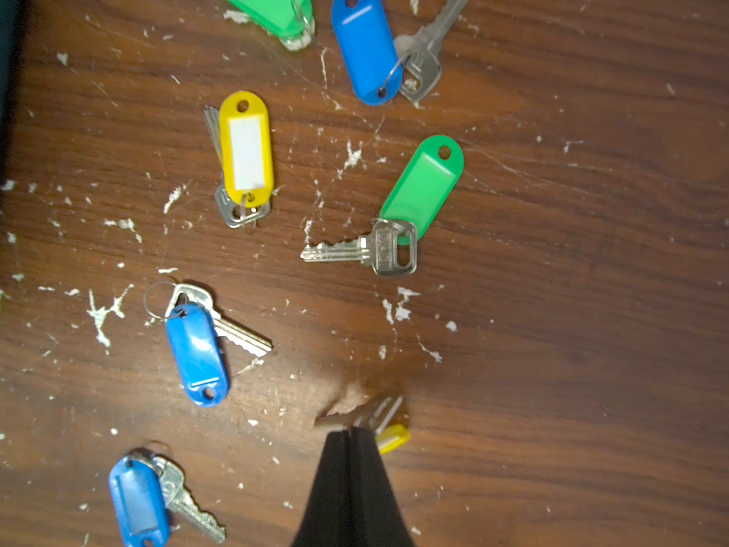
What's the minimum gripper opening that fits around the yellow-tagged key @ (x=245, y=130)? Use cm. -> Maybe 2.3 centimeters.
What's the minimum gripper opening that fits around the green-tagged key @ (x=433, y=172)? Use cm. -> Maybe 2.3 centimeters.
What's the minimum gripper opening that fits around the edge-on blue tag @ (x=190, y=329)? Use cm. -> Maybe 2.2 centimeters.
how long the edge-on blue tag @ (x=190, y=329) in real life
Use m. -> 0.050 meters.
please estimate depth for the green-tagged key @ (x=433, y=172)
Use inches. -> Close to 5.6 inches.
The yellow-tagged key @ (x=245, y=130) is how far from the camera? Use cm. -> 14.7 centimeters, roughly.
